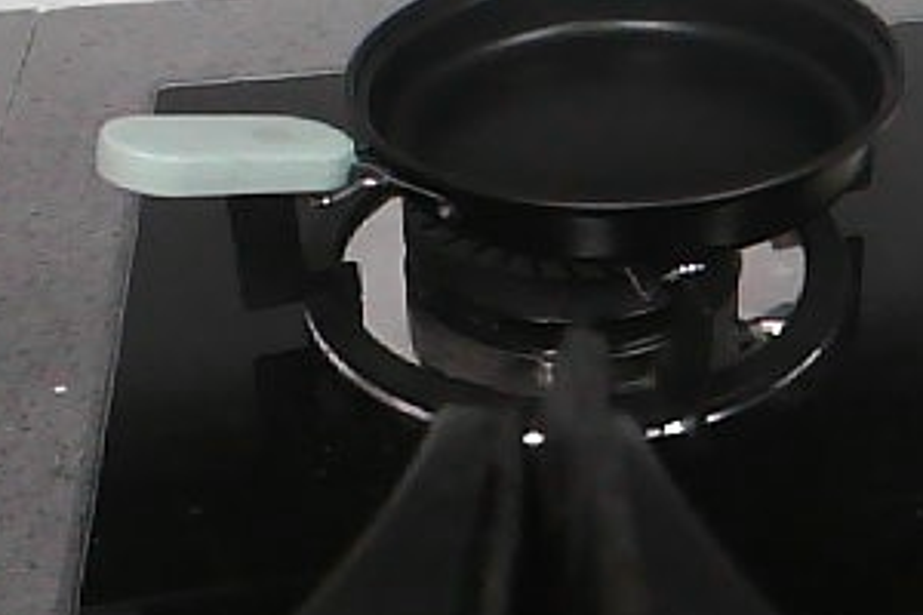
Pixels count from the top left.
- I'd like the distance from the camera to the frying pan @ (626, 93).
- approximately 50.1 cm
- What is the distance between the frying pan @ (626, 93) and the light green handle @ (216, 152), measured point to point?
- approximately 17.4 cm
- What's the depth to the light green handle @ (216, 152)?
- approximately 36.4 cm
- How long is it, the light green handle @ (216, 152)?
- approximately 6.4 cm
